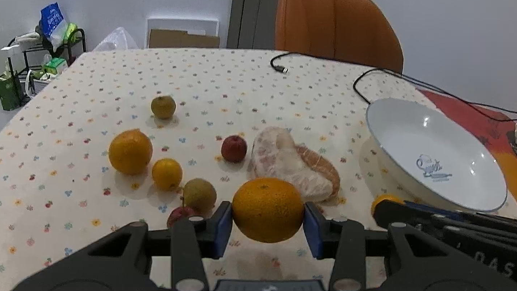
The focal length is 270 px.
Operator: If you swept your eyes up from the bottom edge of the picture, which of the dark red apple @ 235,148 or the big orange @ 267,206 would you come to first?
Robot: the big orange
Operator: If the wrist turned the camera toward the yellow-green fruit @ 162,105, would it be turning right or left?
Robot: left
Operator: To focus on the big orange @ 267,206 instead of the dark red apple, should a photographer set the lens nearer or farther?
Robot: nearer
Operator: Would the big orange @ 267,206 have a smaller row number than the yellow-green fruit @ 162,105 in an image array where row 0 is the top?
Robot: no
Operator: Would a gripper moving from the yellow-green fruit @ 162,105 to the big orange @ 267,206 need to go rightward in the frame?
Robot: yes
